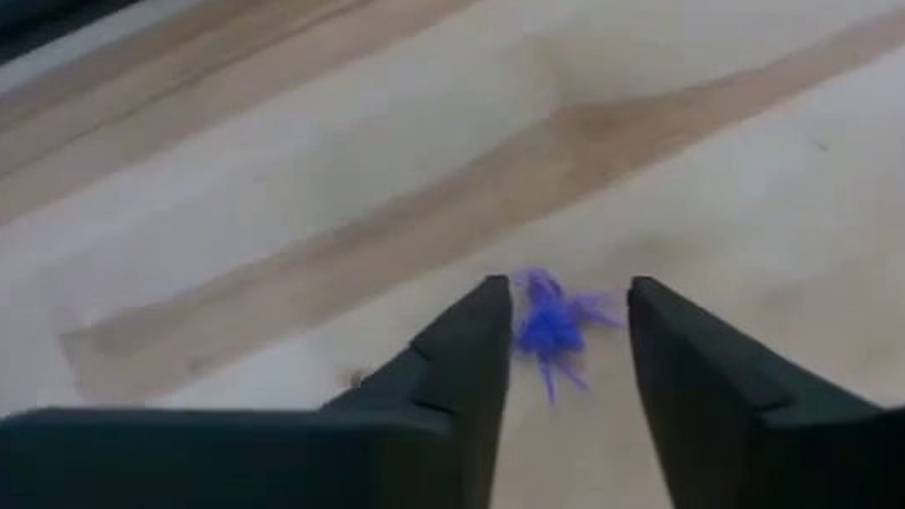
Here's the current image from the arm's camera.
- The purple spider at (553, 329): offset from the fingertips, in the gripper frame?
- Left 0.1 inches; down 0.8 inches; forward 0.9 inches
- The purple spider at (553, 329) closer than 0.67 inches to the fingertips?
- No
